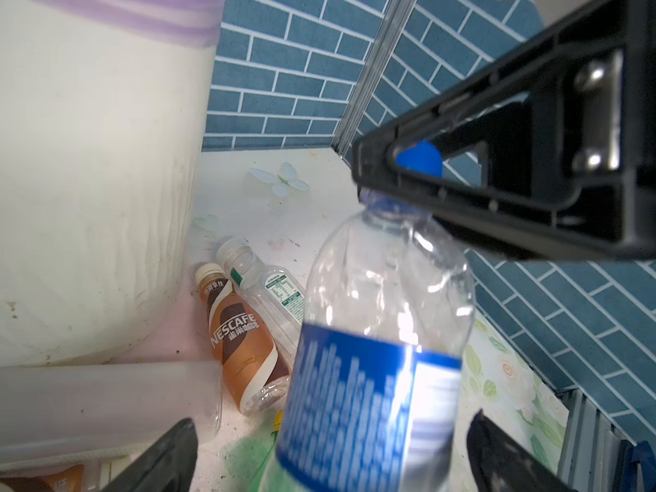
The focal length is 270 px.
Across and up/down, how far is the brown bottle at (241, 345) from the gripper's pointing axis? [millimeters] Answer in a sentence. The sideways and vertical offset from the gripper's axis to the brown bottle at (241, 345) is 81 mm left and 88 mm down.
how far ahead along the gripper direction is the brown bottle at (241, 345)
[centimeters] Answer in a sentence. The remaining forward travel before the fingers are even with the brown bottle at (241, 345) is 14.1 cm.
